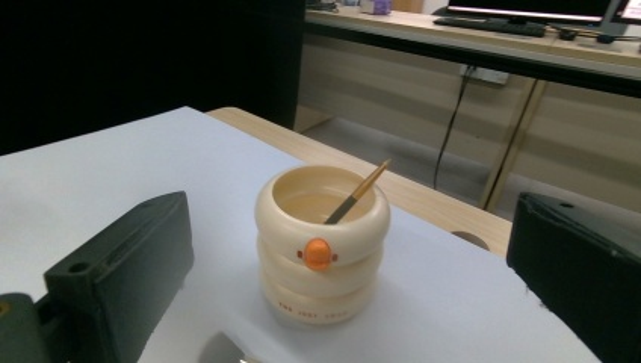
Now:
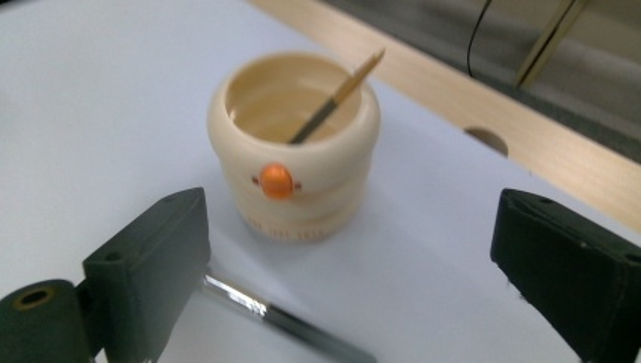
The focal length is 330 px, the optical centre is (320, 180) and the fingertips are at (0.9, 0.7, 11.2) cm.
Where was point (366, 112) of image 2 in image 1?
[380, 205]
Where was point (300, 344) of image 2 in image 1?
out of view
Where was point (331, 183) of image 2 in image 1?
[359, 258]
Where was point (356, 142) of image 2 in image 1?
[374, 227]
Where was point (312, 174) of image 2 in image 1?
[345, 247]
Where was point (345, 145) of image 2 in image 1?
[367, 228]
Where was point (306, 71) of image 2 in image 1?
[328, 181]
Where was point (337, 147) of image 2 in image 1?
[362, 228]
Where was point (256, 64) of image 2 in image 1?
[292, 171]
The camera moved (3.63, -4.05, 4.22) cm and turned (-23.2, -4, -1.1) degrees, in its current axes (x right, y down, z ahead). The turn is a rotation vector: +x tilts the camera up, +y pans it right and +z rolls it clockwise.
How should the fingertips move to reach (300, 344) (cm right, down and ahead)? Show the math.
Same point in image 1: out of view, so can't triangulate
Estimated depth: about 20.6 cm
Right of the camera = (x - centre x) * depth / focal length = (300 - 320) * 20.6 / 330 = -1.2 cm
Down from the camera = (y - centre y) * depth / focal length = (344 - 180) * 20.6 / 330 = 10.2 cm
Offset = (right, down, depth) - fingertips = (-1.2, 10.2, 20.6) - (0.9, 0.7, 11.2) = (-2.1, 9.5, 9.4) cm
Between the fingers? no
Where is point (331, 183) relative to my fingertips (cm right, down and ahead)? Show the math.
Same point in image 1: (359, 258)
Lens distortion: small
Without the rotation = (359, 258) rotated by (23.2, 4, 1.1) degrees = (382, 123)
Shift in y = 123 - 183 = -60 px
Pixels from centre = 123 - 180 = -57 px
Depth = (focal length * move down - pixels from centre * move ahead) / shift = (330 * (-4.05) - (-57) * 4.22) / (-60) = (-1336.5 - (-240.54)) / (-60) = -1095.96 / (-60) = 18.3 cm
Right of the camera = (x - centre x) * depth / focal length = (331 - 320) * 18.3 / 330 = 0.6 cm
Down from the camera = (y - centre y) * depth / focal length = (183 - 180) * 18.3 / 330 = 0.2 cm
Offset = (right, down, depth) - fingertips = (0.6, 0.2, 18.3) - (0.9, 0.7, 11.2) = (-0.3, -0.5, 7.1) cm
Between the fingers? no
